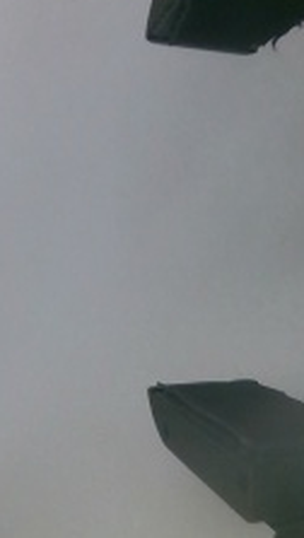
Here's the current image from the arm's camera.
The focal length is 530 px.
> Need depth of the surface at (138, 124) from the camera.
about 20.7 cm
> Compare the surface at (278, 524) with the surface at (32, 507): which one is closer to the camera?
the surface at (278, 524)
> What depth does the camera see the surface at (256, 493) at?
about 6.7 cm
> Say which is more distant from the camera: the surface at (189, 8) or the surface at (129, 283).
the surface at (129, 283)
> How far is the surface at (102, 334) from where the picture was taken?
about 22.7 cm
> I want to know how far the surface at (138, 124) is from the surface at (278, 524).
about 16.8 cm
